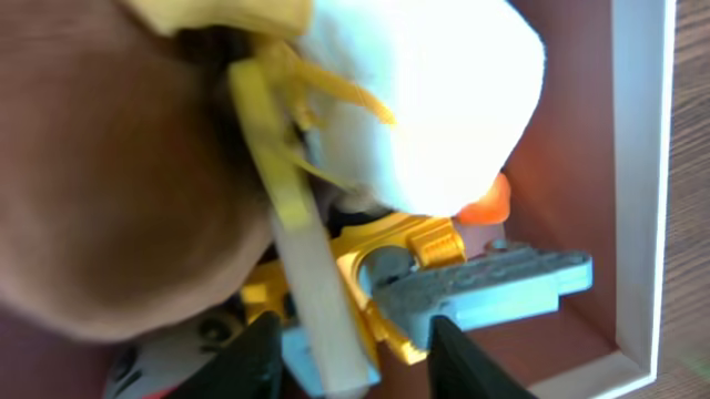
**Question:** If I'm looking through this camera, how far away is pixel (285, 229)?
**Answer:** The depth is 11.0 cm.

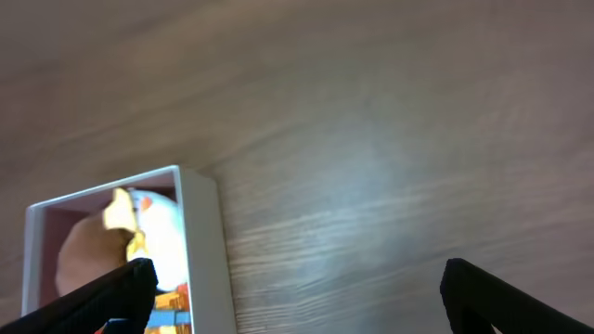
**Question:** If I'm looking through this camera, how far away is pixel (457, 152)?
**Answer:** The depth is 34.4 cm.

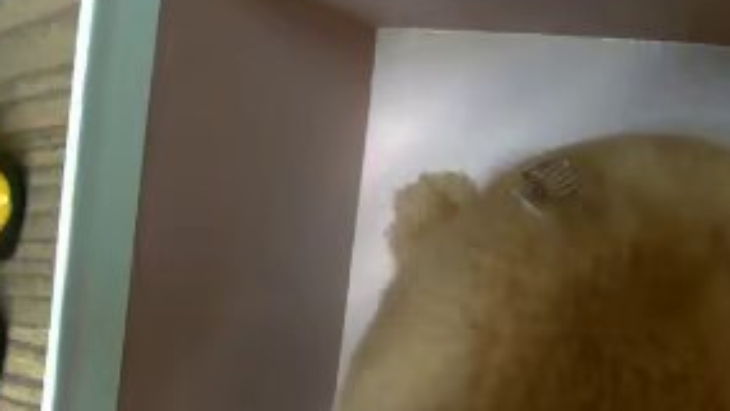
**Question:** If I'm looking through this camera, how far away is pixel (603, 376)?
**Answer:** The depth is 9.6 cm.

